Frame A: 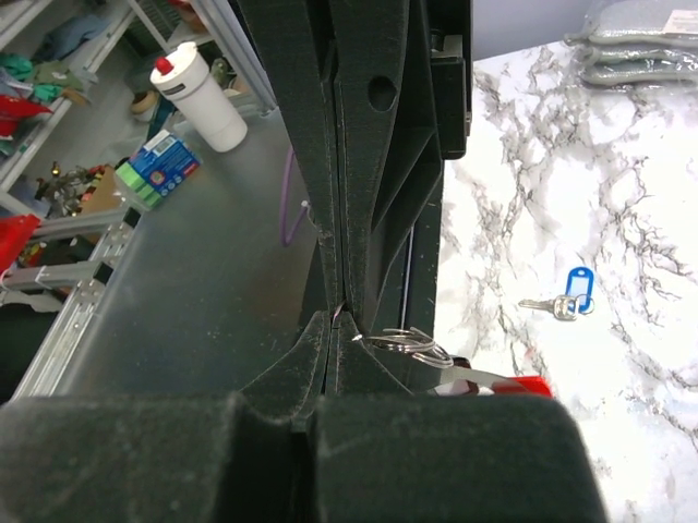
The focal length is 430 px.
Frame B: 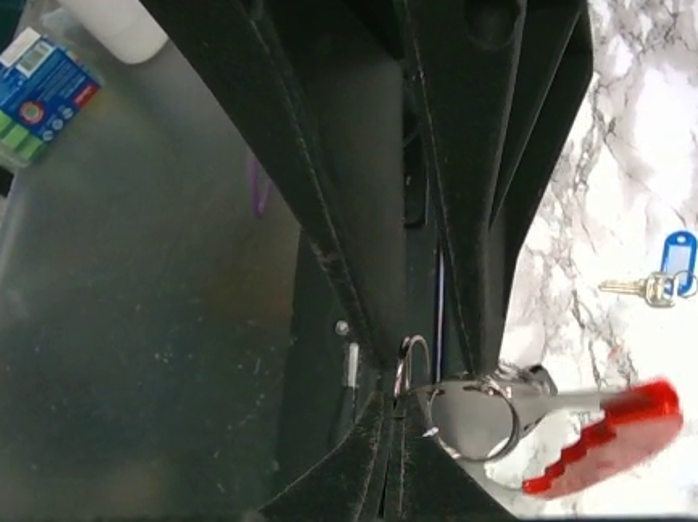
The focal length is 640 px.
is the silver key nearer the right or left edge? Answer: right
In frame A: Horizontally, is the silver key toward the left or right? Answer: right
